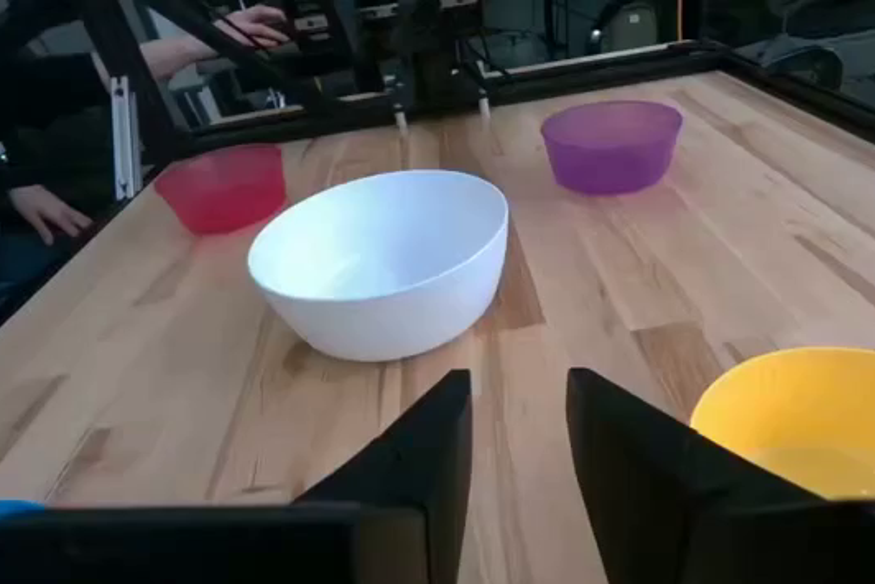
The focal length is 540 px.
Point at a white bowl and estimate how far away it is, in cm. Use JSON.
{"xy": [379, 257], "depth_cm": 38.6}
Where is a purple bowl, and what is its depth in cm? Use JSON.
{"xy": [606, 134], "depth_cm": 48.3}
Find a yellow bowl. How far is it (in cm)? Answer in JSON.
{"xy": [862, 421], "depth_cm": 21.4}
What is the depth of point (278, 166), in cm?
51.9
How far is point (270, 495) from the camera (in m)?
0.247
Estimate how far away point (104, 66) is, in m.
0.625
